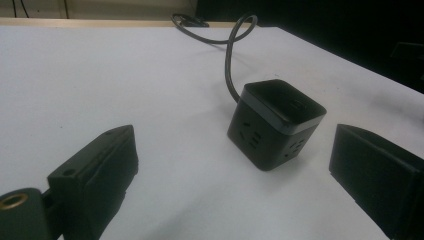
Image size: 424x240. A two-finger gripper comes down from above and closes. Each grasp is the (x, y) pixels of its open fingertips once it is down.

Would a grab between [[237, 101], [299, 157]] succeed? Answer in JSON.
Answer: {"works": true}

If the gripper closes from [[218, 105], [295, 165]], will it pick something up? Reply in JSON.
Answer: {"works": true}

